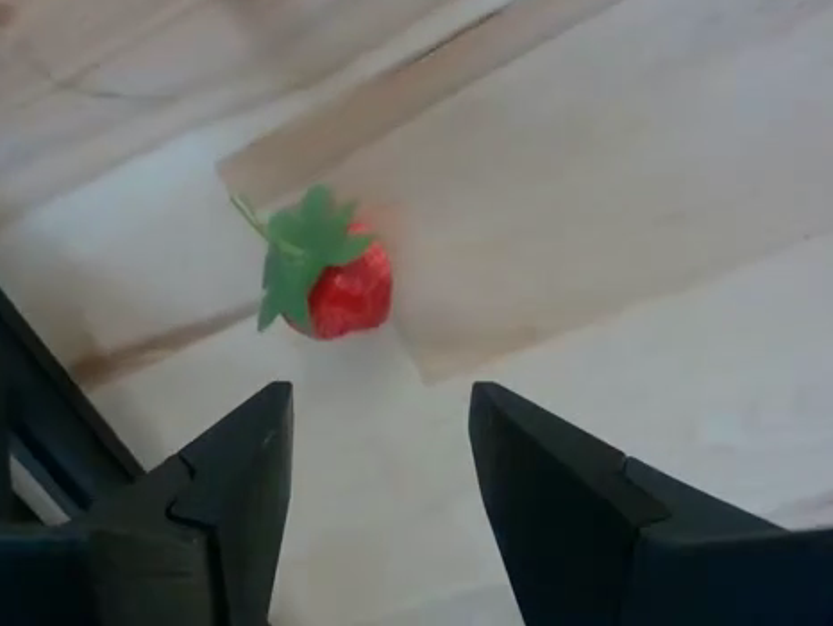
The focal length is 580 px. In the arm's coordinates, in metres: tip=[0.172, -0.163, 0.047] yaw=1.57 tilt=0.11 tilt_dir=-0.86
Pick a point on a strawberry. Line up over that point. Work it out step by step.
Strawberry: pixel (326, 258)
Where the gripper would land: (394, 294)
Error right in the image ≈ -0.019 m
Error up in the image ≈ 0.012 m
Image right, in the arm's axes = (cos(yaw), sin(yaw)) = (cos(1.57), sin(1.57)) = (0.001, 1.000)
Image up, in the arm's axes = (-sin(yaw), cos(yaw)) = (-1.000, 0.001)
Move = error right × image right + error up × image up = -0.019 × (0.001, 1.000) + 0.012 × (-1.000, 0.001) = (-0.012, -0.019) m
Target = tip + move = (0.172, -0.163) + (-0.012, -0.019) = (0.160, -0.182) m
Length of the move = √((-0.012)² + (-0.019)²) = 0.022 m
Already lined up (within 0.02 m)? 0.022 ≥ 0.02, so no
